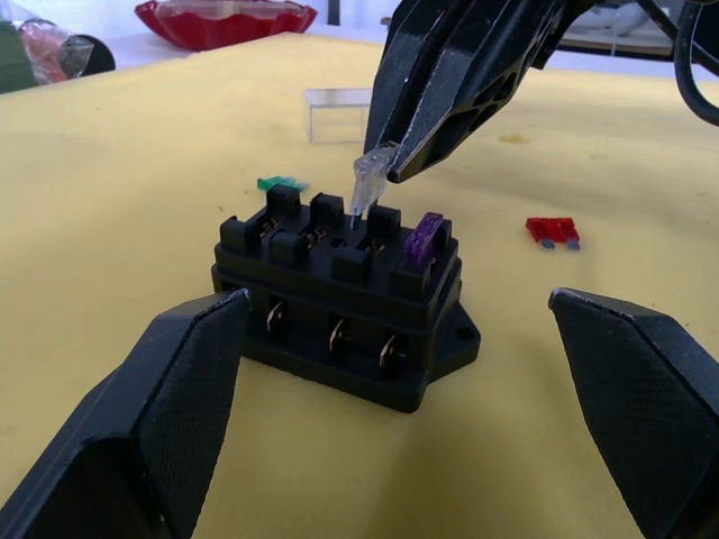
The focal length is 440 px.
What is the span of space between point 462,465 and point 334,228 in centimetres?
7.6

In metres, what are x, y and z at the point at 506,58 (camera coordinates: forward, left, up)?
(0.099, -0.034, 0.047)

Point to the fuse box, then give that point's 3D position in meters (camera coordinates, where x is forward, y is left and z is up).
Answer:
(337, 302), at (0.120, 0.005, -0.010)

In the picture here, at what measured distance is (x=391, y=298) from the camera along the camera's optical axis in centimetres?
11.2

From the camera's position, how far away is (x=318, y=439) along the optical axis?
0.114 m

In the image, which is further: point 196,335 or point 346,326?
point 346,326

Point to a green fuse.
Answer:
[283, 181]

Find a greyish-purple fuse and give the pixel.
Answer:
(425, 238)

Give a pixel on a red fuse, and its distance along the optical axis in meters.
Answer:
(554,231), 0.191 meters

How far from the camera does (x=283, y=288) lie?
0.412ft

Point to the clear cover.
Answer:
(337, 111)

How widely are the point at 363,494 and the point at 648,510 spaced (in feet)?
0.191

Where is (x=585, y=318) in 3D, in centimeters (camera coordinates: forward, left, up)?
(8.8, -4.7, -1.1)

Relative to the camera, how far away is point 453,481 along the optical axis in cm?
10.3

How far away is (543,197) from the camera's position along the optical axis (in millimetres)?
223

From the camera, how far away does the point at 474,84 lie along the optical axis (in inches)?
3.81

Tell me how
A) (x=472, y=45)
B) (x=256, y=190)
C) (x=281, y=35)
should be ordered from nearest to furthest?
(x=472, y=45), (x=256, y=190), (x=281, y=35)

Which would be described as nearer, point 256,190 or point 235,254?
point 235,254

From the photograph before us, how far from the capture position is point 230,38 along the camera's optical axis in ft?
1.969

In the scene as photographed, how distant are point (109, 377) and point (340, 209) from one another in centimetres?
8.7

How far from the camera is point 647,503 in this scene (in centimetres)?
6.7

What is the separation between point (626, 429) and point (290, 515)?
0.071 m
